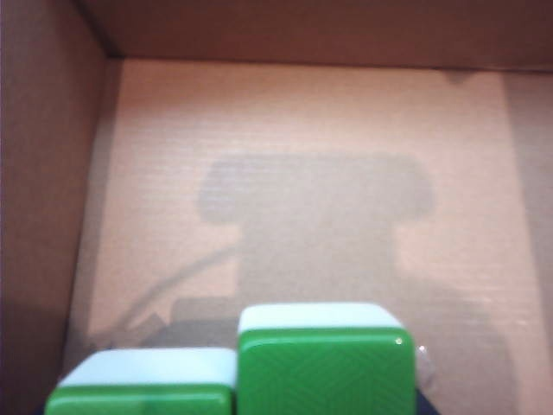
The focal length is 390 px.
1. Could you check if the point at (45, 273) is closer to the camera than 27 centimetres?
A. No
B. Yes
B. Yes
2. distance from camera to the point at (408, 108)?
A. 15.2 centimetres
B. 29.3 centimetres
A. 15.2 centimetres
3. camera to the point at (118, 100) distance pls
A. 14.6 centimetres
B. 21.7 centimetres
A. 14.6 centimetres
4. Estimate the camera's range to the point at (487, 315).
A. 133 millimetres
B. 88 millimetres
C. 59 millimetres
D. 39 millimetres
A. 133 millimetres
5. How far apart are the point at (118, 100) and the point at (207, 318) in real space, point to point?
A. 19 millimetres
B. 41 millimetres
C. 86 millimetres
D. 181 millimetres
C. 86 millimetres
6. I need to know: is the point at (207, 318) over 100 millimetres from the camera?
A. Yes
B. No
A. Yes
